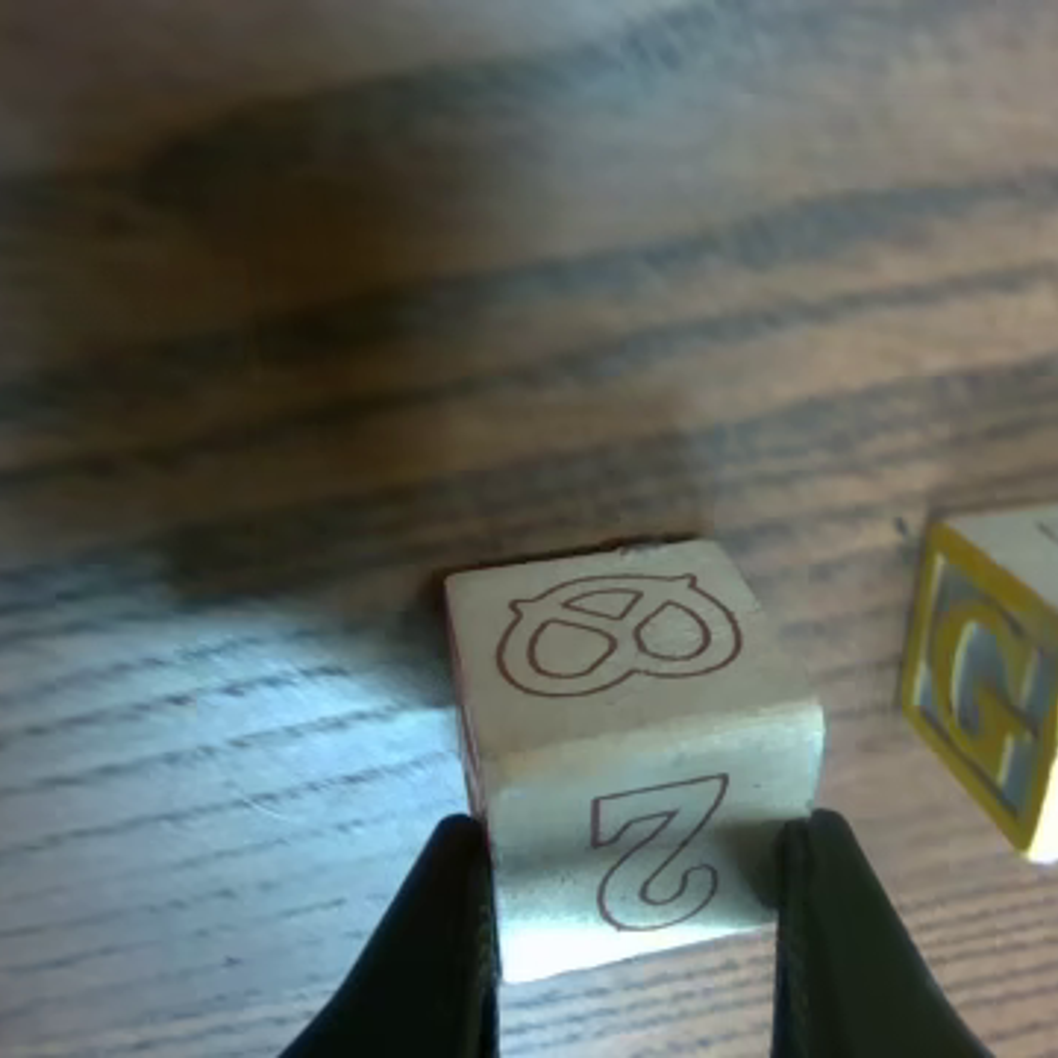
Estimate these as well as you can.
> Find the true width of the pretzel block at column 642, row 715. Roughly is fine. Write numbers in words.
Three centimetres
> I want to know how far the pretzel block at column 642, row 715 is from the camera. Roughly is fine. Write numbers in words.
Eight centimetres
> How far off is the red-line drawing at column 609, row 627 from whoever took this picture? Roughly is fine. Write numbers in words.
Nine centimetres
